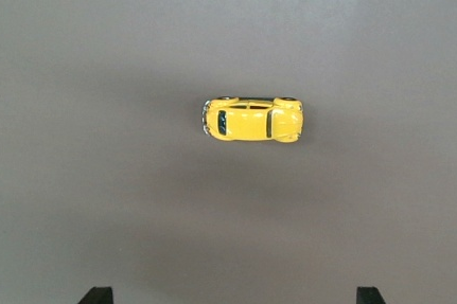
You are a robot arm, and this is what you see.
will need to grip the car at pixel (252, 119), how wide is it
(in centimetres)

Around 4.5 centimetres across.

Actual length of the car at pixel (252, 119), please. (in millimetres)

Probably 108 millimetres.

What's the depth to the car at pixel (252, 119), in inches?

I'd estimate 16.7 inches.

